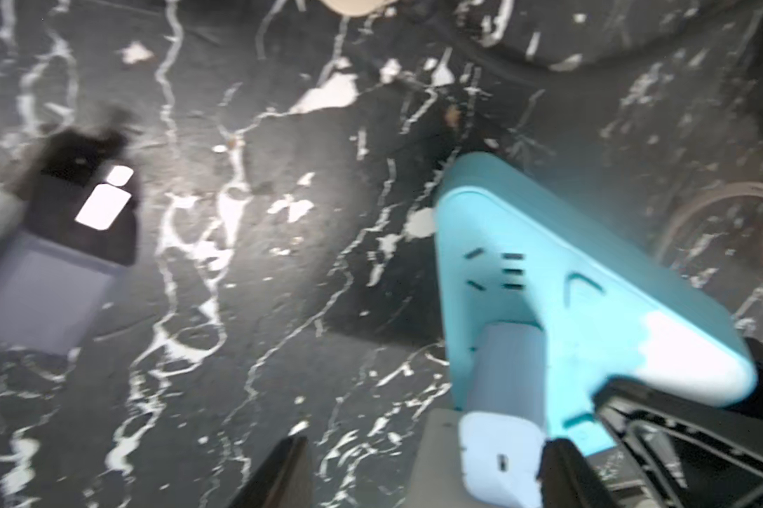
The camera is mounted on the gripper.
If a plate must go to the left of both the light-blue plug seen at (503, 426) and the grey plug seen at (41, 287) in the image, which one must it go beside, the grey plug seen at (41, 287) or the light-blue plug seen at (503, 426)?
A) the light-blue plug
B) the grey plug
B) the grey plug
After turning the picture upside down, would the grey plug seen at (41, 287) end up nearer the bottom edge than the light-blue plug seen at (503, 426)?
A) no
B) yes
B) yes
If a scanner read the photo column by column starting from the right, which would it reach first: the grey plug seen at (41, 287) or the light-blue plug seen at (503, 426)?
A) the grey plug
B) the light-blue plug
B) the light-blue plug
